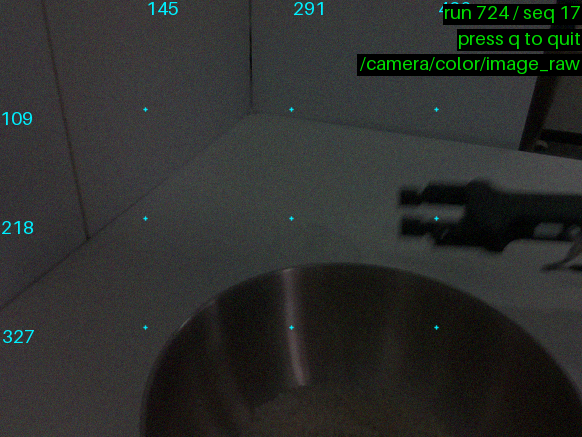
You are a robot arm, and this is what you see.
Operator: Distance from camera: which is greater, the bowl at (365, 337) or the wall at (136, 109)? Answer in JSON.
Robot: {"estimate": "wall"}
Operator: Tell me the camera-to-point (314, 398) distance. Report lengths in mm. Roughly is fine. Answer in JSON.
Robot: {"estimate_mm": 382}
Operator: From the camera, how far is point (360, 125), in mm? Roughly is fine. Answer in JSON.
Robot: {"estimate_mm": 823}
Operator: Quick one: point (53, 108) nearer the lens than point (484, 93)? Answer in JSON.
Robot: {"estimate": true}
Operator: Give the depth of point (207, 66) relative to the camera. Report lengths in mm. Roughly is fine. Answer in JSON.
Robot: {"estimate_mm": 707}
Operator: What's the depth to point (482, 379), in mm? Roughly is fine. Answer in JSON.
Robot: {"estimate_mm": 352}
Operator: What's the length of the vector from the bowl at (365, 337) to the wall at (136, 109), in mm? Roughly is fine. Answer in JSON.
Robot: {"estimate_mm": 348}
